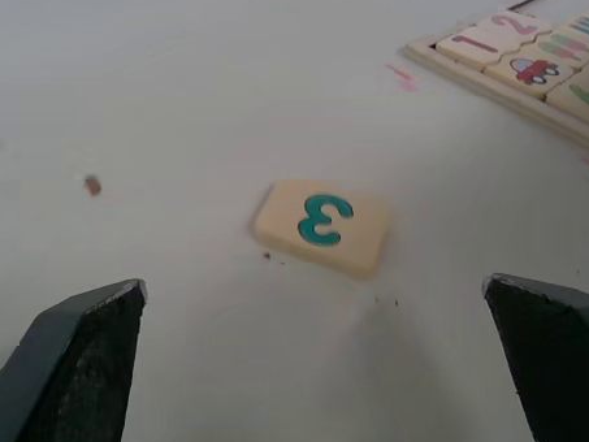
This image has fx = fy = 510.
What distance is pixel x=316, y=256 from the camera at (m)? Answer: 0.140m
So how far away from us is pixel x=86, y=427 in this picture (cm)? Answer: 6.8cm
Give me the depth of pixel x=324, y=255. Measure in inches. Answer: 5.5in
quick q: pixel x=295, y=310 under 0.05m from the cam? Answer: no
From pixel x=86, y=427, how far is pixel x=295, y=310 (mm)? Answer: 67mm
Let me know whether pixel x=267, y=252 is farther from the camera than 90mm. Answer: yes
